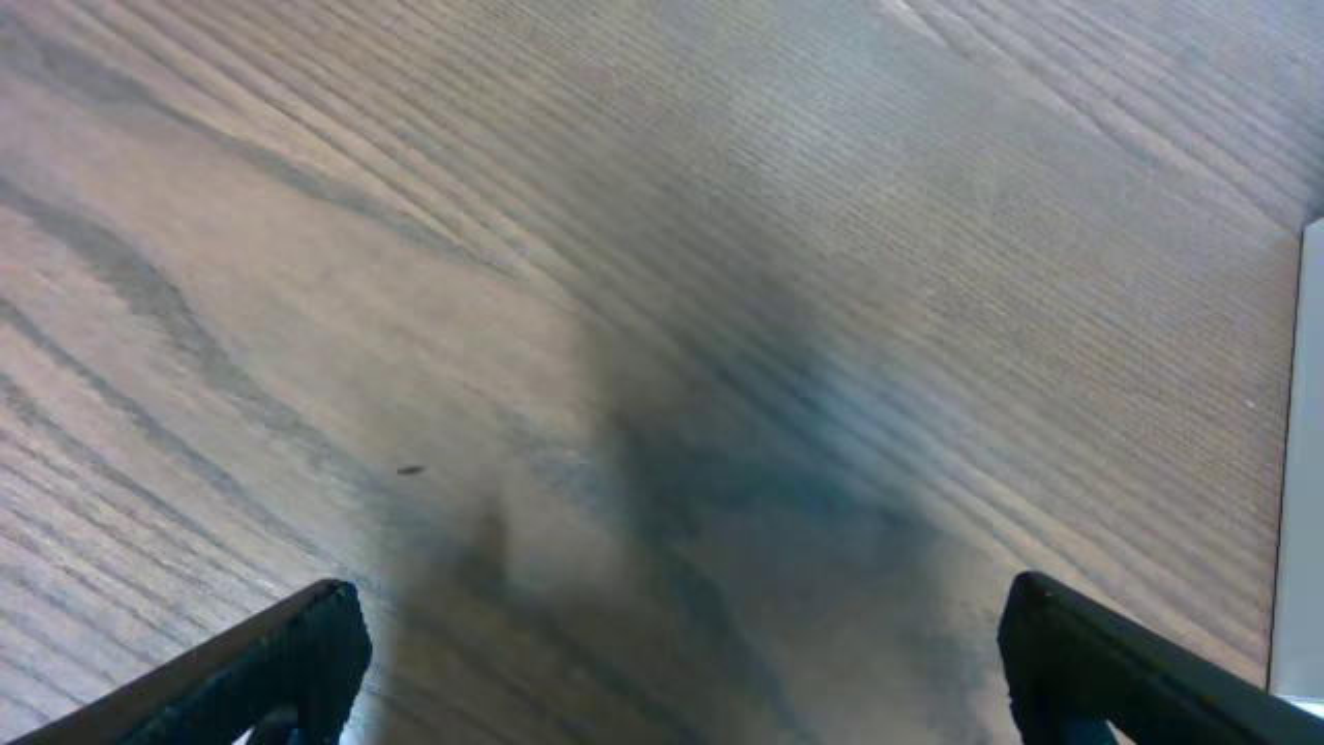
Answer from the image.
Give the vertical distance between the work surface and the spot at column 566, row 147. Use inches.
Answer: roughly 0.0 inches
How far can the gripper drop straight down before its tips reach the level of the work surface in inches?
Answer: roughly 2.9 inches
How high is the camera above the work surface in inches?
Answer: roughly 6.8 inches
